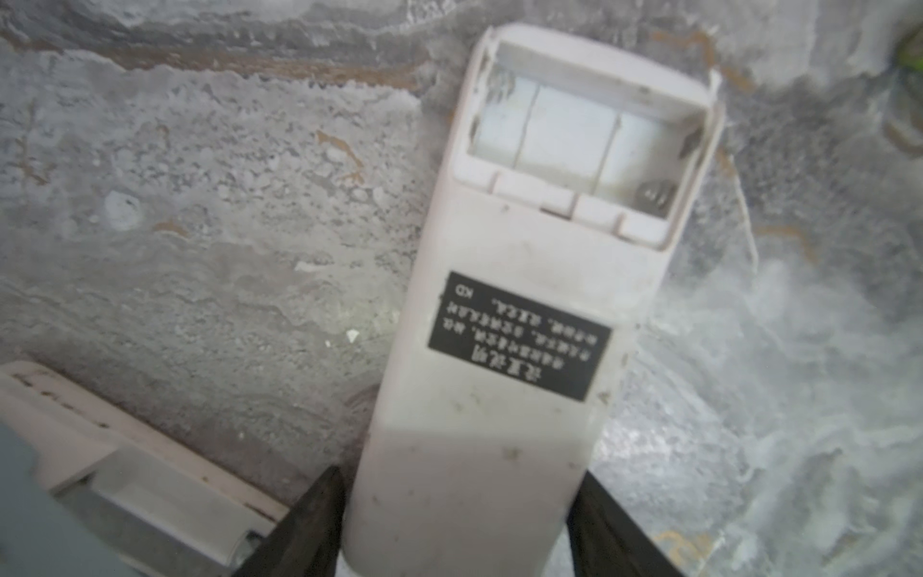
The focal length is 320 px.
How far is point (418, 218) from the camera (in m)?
0.09
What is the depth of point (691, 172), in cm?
6.7
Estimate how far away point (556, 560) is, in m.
0.10
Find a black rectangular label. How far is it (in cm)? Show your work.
Pixel: (495, 329)
Opposite edges: (439, 309), (597, 366)
Apparent span = √((597 − 439)² + (366 − 309)²) = 168 px
Physical span ≈ 3.6 cm
Distance from the camera = focal length × physical span ÷ apparent span = 320 × 3.6 ÷ 168 = 6.9 cm
